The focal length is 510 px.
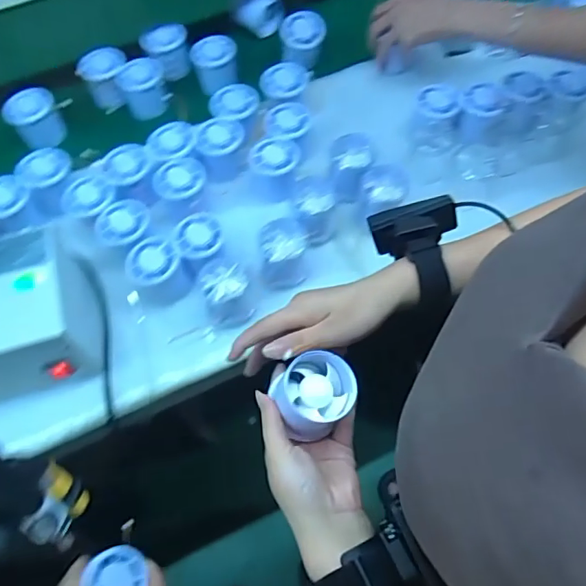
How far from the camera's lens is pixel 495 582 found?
0.579 feet

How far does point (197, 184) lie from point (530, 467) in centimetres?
50.0

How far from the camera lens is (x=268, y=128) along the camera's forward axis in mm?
643

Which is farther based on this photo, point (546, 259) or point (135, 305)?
point (135, 305)

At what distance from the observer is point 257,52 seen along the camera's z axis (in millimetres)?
834

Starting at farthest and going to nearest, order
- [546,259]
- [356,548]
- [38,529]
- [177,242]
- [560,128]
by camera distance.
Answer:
1. [560,128]
2. [177,242]
3. [38,529]
4. [356,548]
5. [546,259]

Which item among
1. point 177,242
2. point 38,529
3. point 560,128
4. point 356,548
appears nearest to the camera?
point 356,548

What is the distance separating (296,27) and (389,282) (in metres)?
0.50

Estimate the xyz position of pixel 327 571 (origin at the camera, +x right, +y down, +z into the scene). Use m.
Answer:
(0.021, 0.173, 0.301)

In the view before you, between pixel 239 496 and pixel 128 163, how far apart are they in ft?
2.53

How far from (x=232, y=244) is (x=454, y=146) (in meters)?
0.30

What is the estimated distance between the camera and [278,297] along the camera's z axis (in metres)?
0.59

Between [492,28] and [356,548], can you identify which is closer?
[356,548]

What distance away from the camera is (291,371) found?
36.2cm

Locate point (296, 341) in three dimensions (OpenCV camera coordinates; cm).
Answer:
(0.3, 3.9, 38.5)

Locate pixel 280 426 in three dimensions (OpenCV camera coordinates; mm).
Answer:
(-9, 96, 352)

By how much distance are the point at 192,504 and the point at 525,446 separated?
0.99 metres

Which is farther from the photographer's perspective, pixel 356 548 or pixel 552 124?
pixel 552 124

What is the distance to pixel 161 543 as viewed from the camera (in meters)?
1.01

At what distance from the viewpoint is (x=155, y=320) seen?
0.59 m

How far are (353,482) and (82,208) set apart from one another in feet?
1.44

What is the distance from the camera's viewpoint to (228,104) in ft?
2.17

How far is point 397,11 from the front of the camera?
0.67 meters
